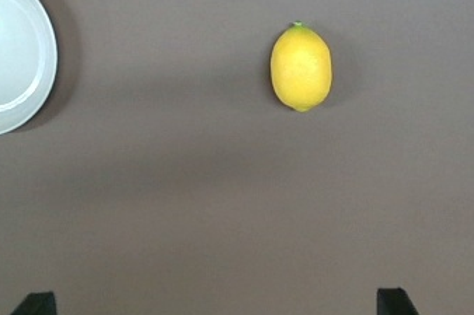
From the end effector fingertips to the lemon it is 15.6 in.
